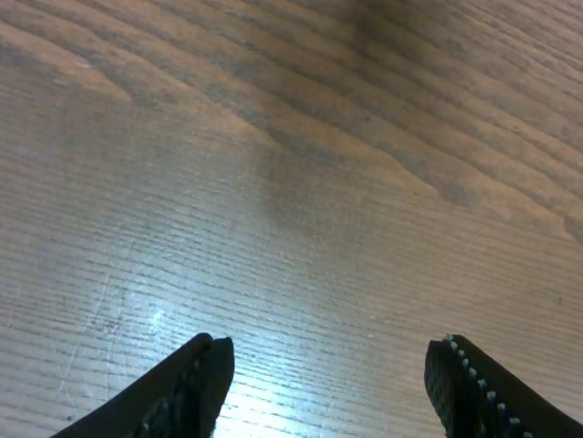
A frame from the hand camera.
**Question:** Would you say the surface at (286, 235) lies more than 40 centimetres from where the camera is?
(a) No
(b) Yes
**Answer:** a

**Question:** Estimate the distance from the camera to the surface at (54, 281).
(a) 13.8 centimetres
(b) 20.3 centimetres
**Answer:** b

**Question:** How far from the camera would you say the surface at (160, 66) is?
(a) 19.3 centimetres
(b) 29.5 centimetres
**Answer:** a

**Question:** Could you estimate how far the surface at (334, 299) is from the camera?
(a) 31.6 centimetres
(b) 47.3 centimetres
(c) 21.2 centimetres
(d) 14.1 centimetres
**Answer:** c

**Question:** Tell me the distance from the camera to the surface at (24, 366).
(a) 31.6 centimetres
(b) 20.7 centimetres
(c) 73.8 centimetres
(d) 48.3 centimetres
**Answer:** b

